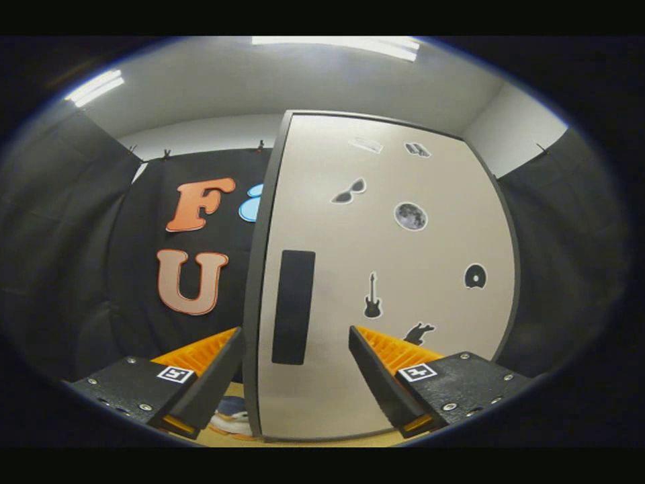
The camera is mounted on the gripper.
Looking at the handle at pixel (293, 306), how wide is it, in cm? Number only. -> 3.8
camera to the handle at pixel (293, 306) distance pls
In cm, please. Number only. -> 23.0
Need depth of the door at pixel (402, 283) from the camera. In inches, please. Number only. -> 9.1
